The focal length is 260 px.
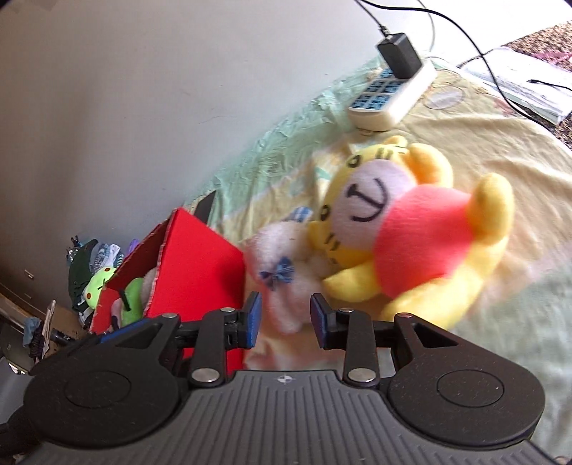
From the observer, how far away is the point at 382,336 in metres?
0.09

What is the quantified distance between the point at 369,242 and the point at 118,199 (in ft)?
2.87

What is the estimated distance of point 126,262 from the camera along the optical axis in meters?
0.39

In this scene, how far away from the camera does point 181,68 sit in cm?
50.8

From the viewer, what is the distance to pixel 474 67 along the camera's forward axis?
0.41m

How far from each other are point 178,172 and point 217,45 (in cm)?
38.2

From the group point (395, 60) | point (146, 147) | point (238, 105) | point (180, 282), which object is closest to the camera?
point (180, 282)

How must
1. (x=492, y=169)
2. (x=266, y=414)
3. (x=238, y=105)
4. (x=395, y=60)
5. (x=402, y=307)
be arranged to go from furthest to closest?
(x=238, y=105) → (x=395, y=60) → (x=492, y=169) → (x=402, y=307) → (x=266, y=414)

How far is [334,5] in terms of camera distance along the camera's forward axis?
41.1 centimetres

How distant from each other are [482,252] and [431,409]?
13.7 cm

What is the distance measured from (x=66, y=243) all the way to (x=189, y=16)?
1.09 metres

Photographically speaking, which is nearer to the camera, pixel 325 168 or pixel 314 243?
pixel 314 243

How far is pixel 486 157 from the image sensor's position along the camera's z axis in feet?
0.69

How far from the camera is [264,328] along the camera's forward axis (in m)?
0.28

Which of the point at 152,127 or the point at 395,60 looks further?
the point at 152,127

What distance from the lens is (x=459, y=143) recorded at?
0.24 meters

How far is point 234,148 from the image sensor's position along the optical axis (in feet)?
2.22

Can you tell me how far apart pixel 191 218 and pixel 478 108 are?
0.40m

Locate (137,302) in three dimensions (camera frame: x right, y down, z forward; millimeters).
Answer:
(-217, 101, 337)

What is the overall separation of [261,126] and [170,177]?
31.7 centimetres

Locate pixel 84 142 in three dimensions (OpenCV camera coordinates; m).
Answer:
(-0.618, -0.275, 0.611)

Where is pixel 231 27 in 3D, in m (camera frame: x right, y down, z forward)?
(-0.120, -0.448, 0.447)

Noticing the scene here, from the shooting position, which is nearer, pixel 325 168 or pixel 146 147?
pixel 325 168
